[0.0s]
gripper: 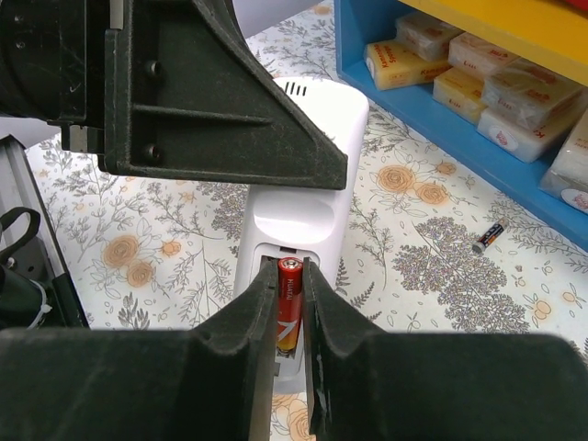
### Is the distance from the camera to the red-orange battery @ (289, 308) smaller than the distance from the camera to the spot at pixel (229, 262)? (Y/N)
Y.

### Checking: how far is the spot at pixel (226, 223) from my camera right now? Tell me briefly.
Looks like 38.2cm.

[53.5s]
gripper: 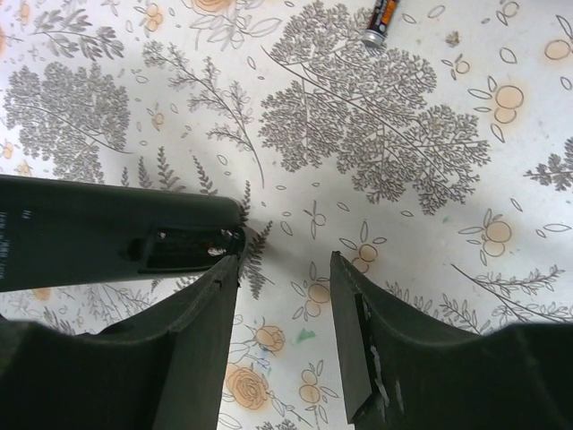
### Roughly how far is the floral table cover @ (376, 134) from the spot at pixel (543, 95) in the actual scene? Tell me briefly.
approx 7.1cm

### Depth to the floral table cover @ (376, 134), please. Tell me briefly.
17.8cm from the camera.

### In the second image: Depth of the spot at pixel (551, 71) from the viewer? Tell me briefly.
Somewhere near 14.7cm.

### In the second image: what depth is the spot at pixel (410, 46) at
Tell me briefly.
16.8cm or so.

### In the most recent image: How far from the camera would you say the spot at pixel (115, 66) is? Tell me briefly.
Somewhere near 25.0cm.

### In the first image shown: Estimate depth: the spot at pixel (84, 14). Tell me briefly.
The spot at pixel (84, 14) sits about 12.0cm away.

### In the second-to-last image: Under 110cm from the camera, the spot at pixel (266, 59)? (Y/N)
Y.

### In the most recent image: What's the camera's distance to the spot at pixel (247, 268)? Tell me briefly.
Approximately 21.5cm.

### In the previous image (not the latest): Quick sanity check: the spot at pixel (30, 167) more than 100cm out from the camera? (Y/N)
N.

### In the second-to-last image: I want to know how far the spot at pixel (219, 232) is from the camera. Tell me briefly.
The camera is 37.7cm from the spot at pixel (219, 232).

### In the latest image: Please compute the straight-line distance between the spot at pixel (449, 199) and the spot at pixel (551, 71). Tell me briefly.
It comes to 6.6cm.

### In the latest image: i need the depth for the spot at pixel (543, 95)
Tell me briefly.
It's roughly 14.8cm from the lens.

